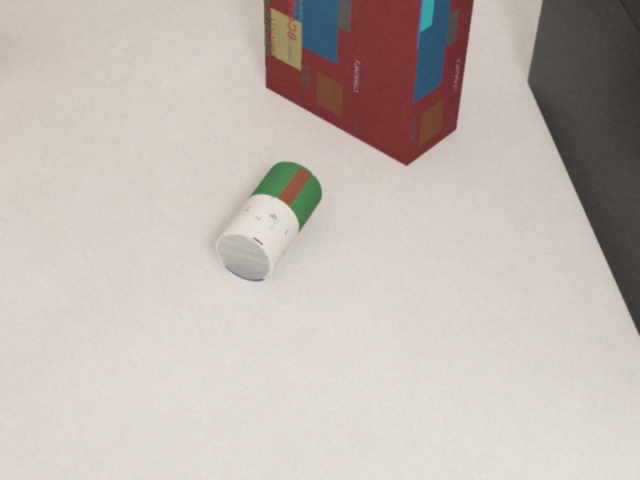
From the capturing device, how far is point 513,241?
17.46 inches

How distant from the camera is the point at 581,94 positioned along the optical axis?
17.78 inches

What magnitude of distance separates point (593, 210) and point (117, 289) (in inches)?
8.13

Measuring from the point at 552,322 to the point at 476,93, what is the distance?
0.515 ft

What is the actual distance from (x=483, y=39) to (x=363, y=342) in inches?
9.07

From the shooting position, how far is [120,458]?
35.9 cm

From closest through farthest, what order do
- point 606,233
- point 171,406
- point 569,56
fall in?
point 171,406 < point 606,233 < point 569,56

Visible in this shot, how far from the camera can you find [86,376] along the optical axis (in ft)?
1.26

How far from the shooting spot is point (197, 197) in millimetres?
461

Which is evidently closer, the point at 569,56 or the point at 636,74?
the point at 636,74

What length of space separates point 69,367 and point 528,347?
6.97 inches

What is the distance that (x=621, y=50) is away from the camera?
1.325 feet

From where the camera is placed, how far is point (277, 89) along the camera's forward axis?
20.31 inches

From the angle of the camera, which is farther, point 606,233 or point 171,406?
point 606,233

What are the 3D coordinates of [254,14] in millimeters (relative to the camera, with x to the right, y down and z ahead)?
(-37, -127, 574)

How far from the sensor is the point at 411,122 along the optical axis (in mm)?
461

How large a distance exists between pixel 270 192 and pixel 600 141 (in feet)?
0.46

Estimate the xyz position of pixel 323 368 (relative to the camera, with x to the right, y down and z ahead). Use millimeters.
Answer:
(1, 49, 390)

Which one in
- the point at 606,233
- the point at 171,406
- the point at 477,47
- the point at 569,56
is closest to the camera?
the point at 171,406

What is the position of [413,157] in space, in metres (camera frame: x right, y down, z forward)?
(0.044, -0.039, 0.479)

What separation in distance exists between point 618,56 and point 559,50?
0.07 m

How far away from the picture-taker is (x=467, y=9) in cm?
45.0
